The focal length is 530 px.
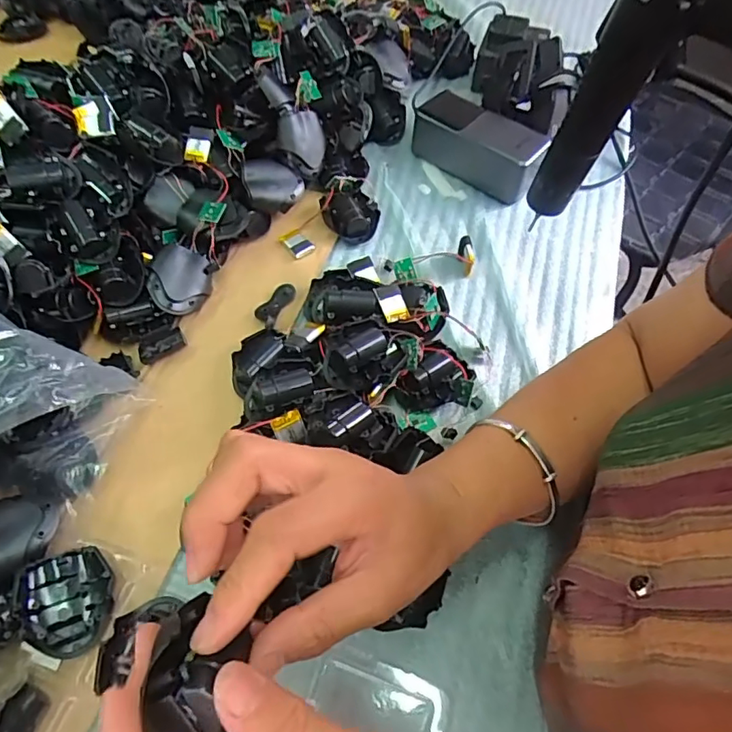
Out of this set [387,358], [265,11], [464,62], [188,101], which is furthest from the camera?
[464,62]

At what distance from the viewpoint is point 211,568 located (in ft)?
0.663

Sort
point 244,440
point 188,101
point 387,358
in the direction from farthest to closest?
point 188,101
point 387,358
point 244,440

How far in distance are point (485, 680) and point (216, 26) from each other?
0.634 meters

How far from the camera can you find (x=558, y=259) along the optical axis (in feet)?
1.623

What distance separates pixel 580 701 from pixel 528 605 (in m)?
0.098

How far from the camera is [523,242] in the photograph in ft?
1.651

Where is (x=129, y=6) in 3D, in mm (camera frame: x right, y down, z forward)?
(-312, -474, 699)

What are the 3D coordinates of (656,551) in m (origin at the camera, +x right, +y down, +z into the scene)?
(0.122, 0.078, 0.228)

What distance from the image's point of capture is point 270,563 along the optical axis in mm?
192

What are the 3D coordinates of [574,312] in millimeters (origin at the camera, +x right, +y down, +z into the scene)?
(179, -46, 466)

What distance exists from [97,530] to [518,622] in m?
0.285

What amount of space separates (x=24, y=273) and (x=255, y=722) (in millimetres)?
378

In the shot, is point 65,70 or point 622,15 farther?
point 65,70

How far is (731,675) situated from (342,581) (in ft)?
0.465

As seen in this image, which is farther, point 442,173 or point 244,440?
point 442,173

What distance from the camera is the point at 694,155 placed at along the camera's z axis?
1.032 metres

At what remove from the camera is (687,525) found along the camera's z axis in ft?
0.705

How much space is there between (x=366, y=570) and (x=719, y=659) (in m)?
0.131

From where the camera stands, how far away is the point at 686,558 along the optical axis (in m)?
0.209

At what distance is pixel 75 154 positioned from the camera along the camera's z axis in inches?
17.39

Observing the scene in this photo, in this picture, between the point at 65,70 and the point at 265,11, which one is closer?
the point at 65,70

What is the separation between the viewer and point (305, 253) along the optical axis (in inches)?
19.26
